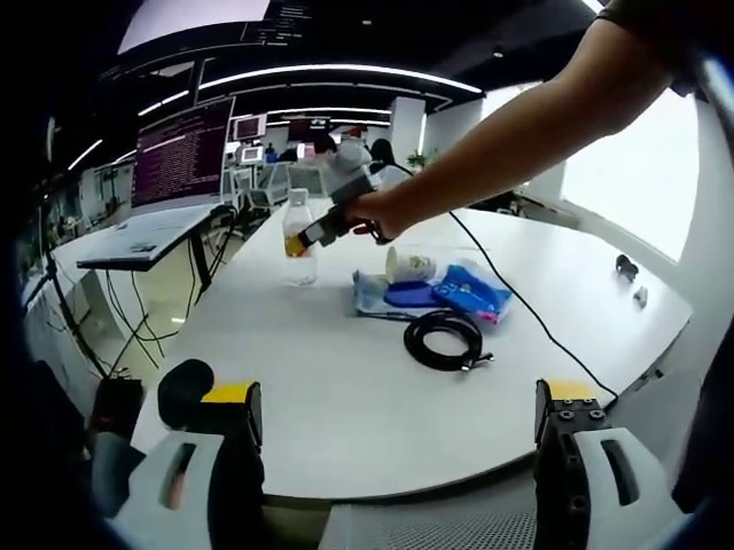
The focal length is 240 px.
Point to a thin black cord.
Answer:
(537, 315)

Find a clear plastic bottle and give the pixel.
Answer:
(298, 241)

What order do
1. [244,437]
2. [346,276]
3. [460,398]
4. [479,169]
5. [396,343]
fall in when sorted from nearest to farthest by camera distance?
[244,437]
[479,169]
[460,398]
[396,343]
[346,276]

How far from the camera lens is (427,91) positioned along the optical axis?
415.6 cm

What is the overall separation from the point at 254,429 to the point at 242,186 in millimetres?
3291

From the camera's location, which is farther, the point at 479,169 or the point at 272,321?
the point at 272,321

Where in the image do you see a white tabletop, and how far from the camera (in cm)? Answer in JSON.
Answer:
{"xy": [344, 401], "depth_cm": 24.5}

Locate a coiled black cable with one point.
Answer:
[445,340]

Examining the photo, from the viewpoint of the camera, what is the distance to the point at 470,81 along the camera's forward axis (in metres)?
3.20

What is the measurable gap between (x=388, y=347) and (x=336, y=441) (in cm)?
15.3

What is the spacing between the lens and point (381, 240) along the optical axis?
0.36m

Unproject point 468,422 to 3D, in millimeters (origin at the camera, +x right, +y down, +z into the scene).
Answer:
(88, 157, 231)

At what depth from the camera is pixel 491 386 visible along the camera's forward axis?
0.28m

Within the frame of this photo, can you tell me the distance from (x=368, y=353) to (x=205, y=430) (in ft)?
0.87

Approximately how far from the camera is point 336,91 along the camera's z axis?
4409 mm

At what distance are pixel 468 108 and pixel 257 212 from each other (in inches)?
182.92

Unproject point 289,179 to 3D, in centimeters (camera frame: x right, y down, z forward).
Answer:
(-99.1, -101.6, 209.6)

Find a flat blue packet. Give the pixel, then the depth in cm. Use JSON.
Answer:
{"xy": [465, 293], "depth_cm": 40.7}

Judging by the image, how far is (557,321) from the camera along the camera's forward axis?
413mm

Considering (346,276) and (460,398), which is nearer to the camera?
(460,398)

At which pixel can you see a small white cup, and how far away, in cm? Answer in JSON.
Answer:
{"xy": [411, 265], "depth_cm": 43.0}

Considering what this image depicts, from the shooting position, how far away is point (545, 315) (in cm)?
42.9

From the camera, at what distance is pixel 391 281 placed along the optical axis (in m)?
0.44
